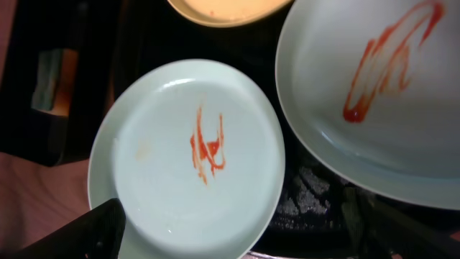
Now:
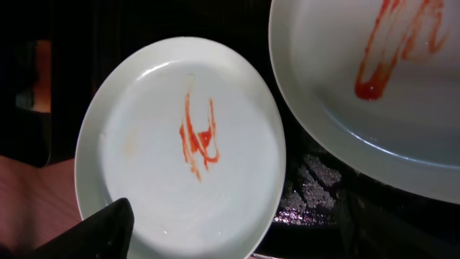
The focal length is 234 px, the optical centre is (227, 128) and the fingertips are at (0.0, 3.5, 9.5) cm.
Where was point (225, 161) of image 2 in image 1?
[230, 168]
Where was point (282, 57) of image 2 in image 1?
[286, 83]
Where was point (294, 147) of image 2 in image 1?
[291, 160]
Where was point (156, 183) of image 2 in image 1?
[164, 185]
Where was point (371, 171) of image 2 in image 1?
[356, 179]
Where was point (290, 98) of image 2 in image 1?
[290, 116]
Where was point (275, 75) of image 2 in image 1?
[279, 98]
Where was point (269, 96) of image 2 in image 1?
[273, 114]
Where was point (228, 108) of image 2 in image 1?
[236, 123]
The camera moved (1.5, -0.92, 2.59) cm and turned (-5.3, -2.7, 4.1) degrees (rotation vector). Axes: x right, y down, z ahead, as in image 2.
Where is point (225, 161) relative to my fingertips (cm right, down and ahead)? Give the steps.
In image 1: (230, 168)
Lens distortion: small
Without the rotation = (230, 168) rotated by (5.3, 2.7, -4.1) degrees = (243, 145)
Shift in x = 243 - 225 = 18 px
Pixels from centre = 243 - 227 = 16 px
Depth = (focal length × move right - pixels from centre × move ahead) / shift = (234 × 1.5 - 16 × 2.59) / 18 = (351 - 41.44) / 18 = 309.56 / 18 = 17.2 cm
Right of the camera = (x - centre x) × depth / focal length = (225 - 227) × 17.2 / 234 = -0.1 cm
Down from the camera = (y - centre y) × depth / focal length = (161 - 128) × 17.2 / 234 = 2.4 cm
Offset = (right, down, depth) - fingertips = (-0.1, 2.4, 17.2) - (0.0, 3.5, 9.5) = (-0.1, -1.1, 7.7) cm
Would the fingertips close on that exact spot? no
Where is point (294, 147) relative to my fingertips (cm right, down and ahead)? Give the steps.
In image 1: (291, 160)
Lens distortion: small
Without the rotation = (291, 160) rotated by (5.3, 2.7, -4.1) degrees = (304, 133)
Shift in y = 133 - 147 = -14 px
Pixels from centre = 133 - 128 = 5 px
Depth = (focal length × move down - pixels from centre × move ahead) / shift = (234 × (-0.92) - 5 × 2.59) / (-14) = (-215.28 - 12.95) / (-14) = -228.23 / (-14) = 16.3 cm
Right of the camera = (x - centre x) × depth / focal length = (294 - 227) × 16.3 / 234 = 4.7 cm
Down from the camera = (y - centre y) × depth / focal length = (147 - 128) × 16.3 / 234 = 1.3 cm
Offset = (right, down, depth) - fingertips = (4.7, 1.3, 16.3) - (0.0, 3.5, 9.5) = (4.7, -2.2, 6.8) cm
Would the fingertips close on that exact spot? no
